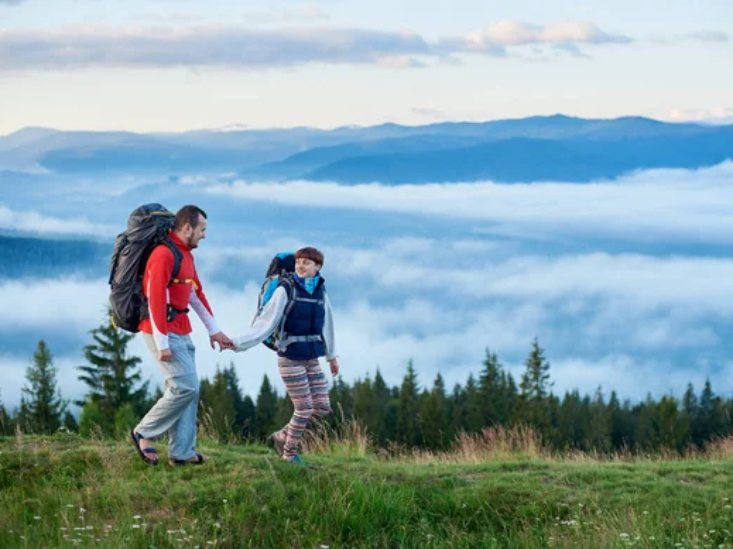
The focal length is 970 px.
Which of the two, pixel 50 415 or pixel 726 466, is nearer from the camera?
pixel 726 466

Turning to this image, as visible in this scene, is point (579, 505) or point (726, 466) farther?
point (726, 466)

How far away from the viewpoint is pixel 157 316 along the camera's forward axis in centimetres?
885

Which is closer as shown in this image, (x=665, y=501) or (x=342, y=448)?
(x=665, y=501)

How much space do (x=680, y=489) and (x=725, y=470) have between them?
1.19 meters

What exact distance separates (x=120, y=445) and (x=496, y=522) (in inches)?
170

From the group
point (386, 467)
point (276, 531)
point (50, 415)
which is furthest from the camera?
point (50, 415)

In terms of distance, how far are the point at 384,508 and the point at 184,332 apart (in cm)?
252

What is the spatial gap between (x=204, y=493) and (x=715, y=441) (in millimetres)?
8881

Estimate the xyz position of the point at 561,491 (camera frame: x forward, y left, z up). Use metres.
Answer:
(9.68, -1.95, -2.18)

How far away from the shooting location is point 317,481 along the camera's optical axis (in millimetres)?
9239

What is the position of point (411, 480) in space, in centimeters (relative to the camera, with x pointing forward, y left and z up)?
(988, -46, -210)

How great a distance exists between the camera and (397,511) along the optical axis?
8918 mm

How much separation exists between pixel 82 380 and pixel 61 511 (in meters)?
51.3

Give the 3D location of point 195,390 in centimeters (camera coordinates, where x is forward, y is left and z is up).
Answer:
(934, 164, -111)

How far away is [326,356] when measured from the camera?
9847mm

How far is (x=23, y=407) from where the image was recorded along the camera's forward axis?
77.3 feet

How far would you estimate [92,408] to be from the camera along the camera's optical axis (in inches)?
1995

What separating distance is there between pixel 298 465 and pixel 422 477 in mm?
1309

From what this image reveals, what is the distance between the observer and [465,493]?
31.3 ft

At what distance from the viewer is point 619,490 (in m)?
9.74

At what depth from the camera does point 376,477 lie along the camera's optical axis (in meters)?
9.88

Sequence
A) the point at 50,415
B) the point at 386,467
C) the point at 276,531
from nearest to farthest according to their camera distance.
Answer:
1. the point at 276,531
2. the point at 386,467
3. the point at 50,415
